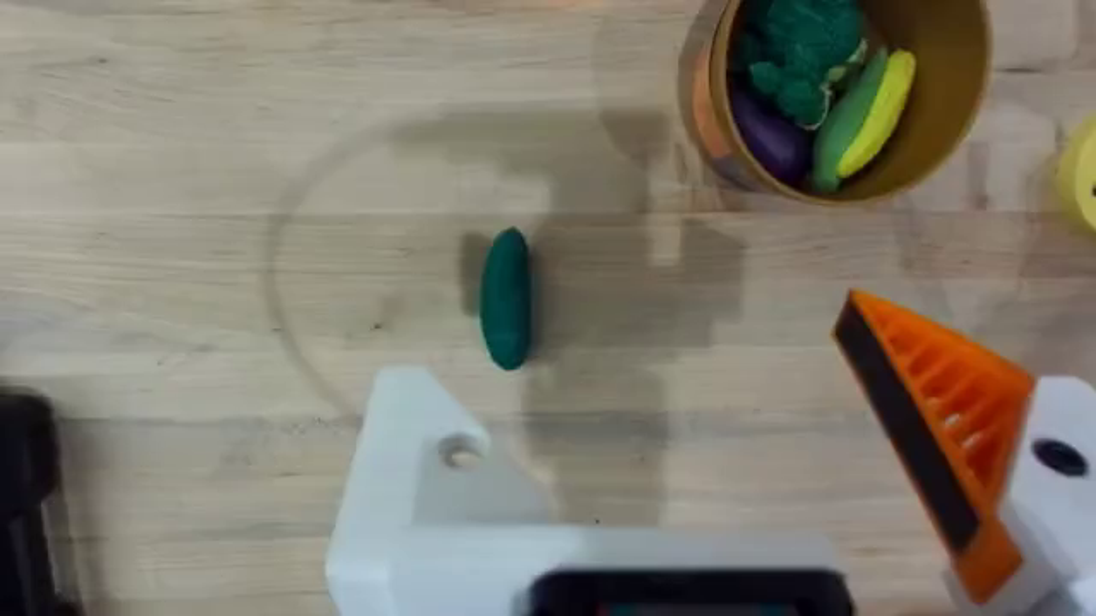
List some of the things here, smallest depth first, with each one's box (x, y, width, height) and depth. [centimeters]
1. brown bowl: [697, 0, 295, 205], 32.7 cm
2. green toy broccoli: [735, 0, 132, 128], 35.2 cm
3. purple toy eggplant: [730, 84, 82, 104], 36.7 cm
4. dark green toy cucumber: [480, 228, 53, 142], 39.2 cm
5. yellow round object: [1057, 116, 39, 115], 41.6 cm

